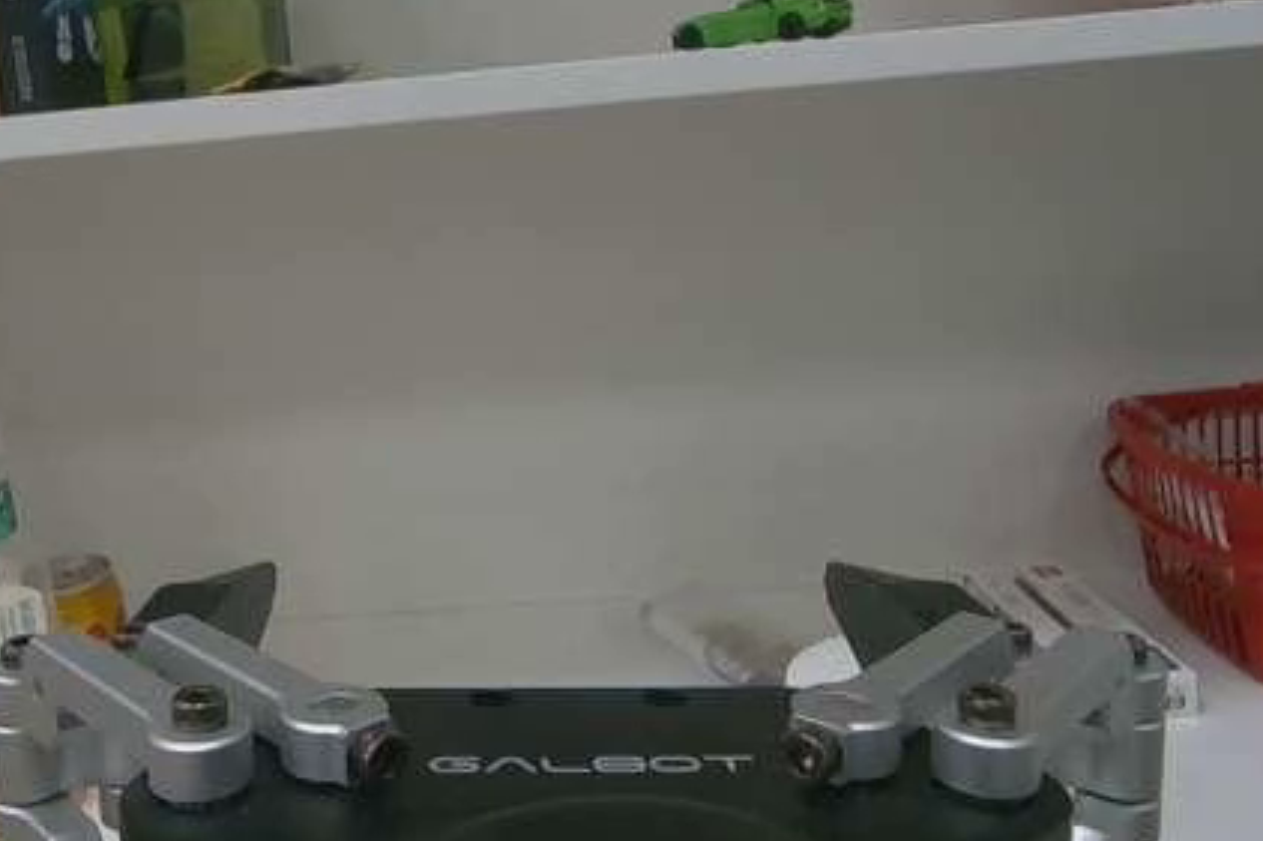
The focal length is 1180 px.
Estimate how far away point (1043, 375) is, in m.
0.739
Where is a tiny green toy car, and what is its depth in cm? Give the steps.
Location: (764, 16)
Opposite edges: (681, 24), (851, 9)
Apparent span = √((851 − 681)² + (24 − 9)²) = 171 px
True span ≈ 7.5 cm
Depth = focal length × true span / apparent span = 1180 × 7.5 / 171 = 51.8 cm
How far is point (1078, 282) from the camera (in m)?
0.727
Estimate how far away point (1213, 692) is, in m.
0.604
